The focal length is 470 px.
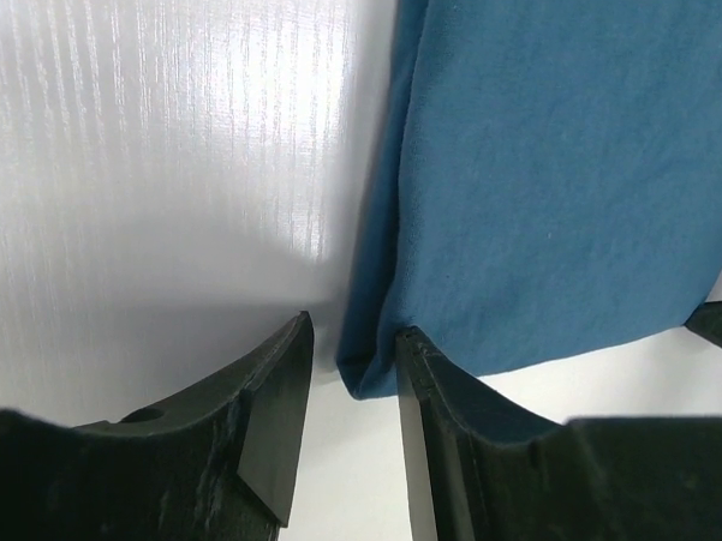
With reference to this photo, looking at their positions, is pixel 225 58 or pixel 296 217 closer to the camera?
pixel 225 58

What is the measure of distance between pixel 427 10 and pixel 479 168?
0.05m

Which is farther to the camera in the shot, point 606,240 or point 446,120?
point 606,240

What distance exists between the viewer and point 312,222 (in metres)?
0.14

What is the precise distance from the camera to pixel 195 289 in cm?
12.9

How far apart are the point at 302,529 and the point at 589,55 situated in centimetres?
20.4

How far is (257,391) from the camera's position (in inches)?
3.73

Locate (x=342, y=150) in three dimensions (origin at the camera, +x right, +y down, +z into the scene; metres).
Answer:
(-0.005, -0.035, 0.140)

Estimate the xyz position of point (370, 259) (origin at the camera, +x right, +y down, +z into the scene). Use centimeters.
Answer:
(0.3, -0.3, 14.9)

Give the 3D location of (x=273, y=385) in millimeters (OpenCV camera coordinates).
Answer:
(-20, 27, 108)

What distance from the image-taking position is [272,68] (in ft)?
0.40

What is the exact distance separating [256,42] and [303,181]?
3.8 centimetres

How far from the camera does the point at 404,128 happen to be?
0.14m

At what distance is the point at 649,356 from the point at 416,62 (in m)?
0.27

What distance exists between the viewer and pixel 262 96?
12.3 cm

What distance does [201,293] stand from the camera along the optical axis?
0.429 feet

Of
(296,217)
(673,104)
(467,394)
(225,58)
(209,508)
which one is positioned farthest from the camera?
(673,104)

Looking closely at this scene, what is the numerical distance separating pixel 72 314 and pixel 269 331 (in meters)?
0.05

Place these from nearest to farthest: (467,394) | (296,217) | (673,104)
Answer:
(467,394)
(296,217)
(673,104)

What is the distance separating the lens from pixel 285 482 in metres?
0.13

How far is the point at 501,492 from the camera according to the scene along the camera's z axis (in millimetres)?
47

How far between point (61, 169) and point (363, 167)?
3.11 inches

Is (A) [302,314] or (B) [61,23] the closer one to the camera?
(B) [61,23]
